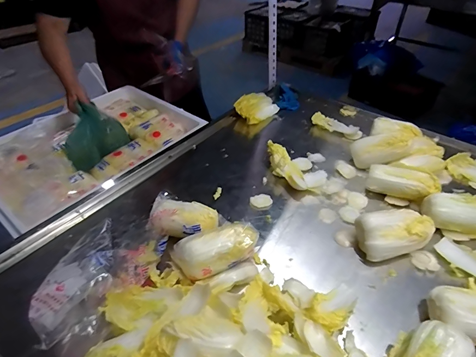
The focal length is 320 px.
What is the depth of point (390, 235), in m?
0.571
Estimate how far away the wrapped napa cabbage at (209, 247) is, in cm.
57.5
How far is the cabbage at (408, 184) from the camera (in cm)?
69.7
